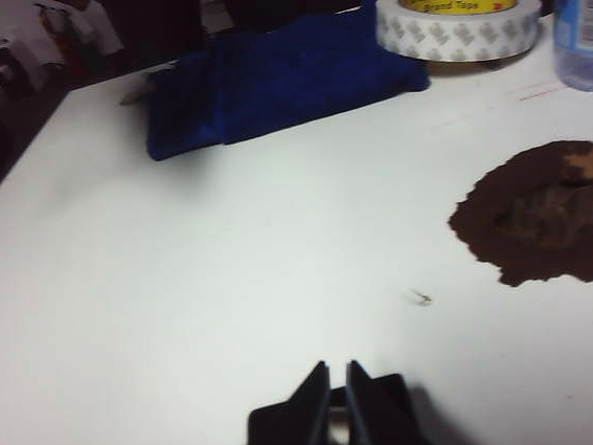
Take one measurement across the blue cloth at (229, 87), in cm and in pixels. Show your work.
Real size ≈ 19.2 cm
Endpoints: (147, 111), (379, 45)
Size in pixels = sqrt((379 - 147)^2 + (111 - 45)^2) = 241 px
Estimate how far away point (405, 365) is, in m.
0.17
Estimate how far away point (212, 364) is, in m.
0.18
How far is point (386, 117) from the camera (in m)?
0.30
